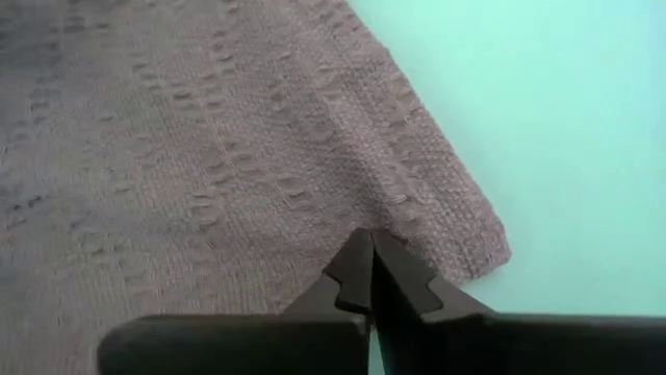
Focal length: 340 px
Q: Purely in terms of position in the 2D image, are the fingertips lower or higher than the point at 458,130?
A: lower
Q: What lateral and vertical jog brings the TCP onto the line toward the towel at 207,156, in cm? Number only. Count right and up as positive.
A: (-5.3, 2.7)
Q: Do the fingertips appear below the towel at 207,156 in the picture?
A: yes
